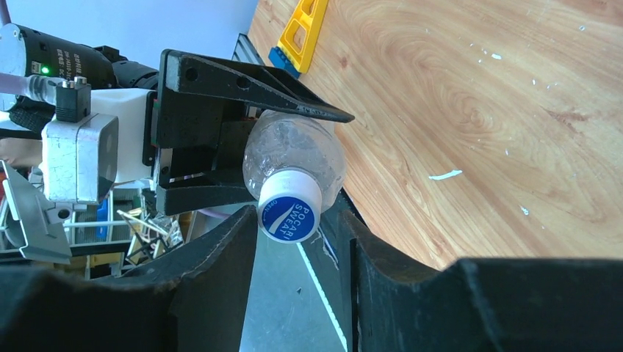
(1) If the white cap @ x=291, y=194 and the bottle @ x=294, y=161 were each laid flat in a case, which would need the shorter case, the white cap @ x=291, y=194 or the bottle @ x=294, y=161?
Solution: the white cap
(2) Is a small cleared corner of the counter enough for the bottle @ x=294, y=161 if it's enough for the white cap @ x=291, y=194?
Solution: no
